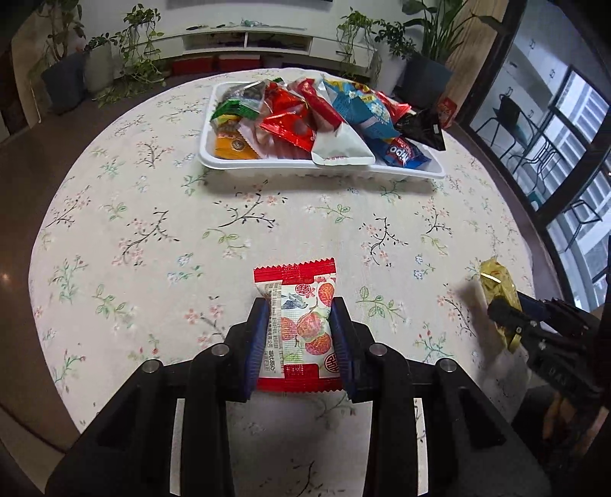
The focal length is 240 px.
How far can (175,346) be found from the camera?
126mm

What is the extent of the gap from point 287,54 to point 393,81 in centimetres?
95.4

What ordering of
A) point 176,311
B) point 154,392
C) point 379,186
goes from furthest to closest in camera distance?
1. point 379,186
2. point 176,311
3. point 154,392

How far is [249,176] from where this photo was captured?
0.213 metres

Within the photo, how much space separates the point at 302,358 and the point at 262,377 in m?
0.022

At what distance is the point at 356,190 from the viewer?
22.9 cm

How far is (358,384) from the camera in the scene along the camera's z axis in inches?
2.63

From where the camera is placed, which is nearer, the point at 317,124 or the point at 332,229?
the point at 332,229

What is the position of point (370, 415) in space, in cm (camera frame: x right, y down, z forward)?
(4.7, 11.2, 12.0)

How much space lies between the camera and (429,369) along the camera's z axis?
68 mm

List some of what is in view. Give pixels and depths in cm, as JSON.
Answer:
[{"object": "floral tablecloth", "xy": [153, 229], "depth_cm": 16.5}, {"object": "gold packet", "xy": [497, 283], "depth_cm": 14.7}, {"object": "red-and-white snack packet", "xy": [302, 325], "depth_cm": 10.7}, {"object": "white tray", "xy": [290, 166], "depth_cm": 18.7}]

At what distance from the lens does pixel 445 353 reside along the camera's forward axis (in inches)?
5.96

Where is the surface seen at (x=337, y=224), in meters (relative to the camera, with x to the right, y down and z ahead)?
(0.034, -0.018, 0.201)

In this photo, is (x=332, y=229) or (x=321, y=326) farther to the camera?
(x=332, y=229)

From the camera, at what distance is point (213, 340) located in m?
0.134

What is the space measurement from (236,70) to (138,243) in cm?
200.8

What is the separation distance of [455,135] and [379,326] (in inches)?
92.47

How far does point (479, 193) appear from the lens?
298 mm
